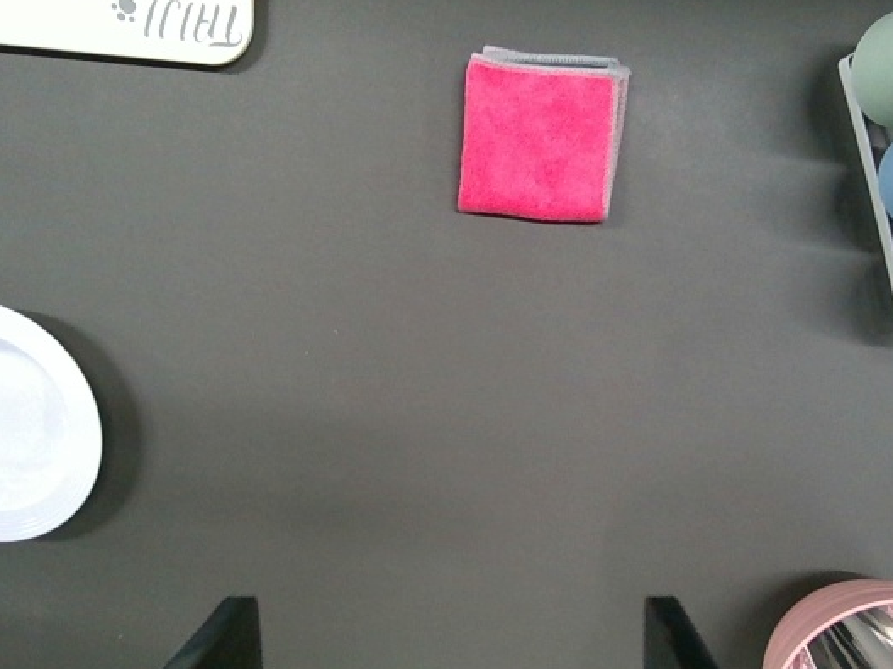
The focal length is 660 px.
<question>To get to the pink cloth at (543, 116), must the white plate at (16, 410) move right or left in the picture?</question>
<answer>Right.</answer>
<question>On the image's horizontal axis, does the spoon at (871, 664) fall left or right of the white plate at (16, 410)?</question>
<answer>Right.</answer>
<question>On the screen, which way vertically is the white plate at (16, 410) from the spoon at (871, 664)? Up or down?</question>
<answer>Up.</answer>
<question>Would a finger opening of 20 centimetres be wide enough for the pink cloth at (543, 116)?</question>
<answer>Yes.</answer>
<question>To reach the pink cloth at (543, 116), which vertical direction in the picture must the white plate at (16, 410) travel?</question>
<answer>Up.</answer>
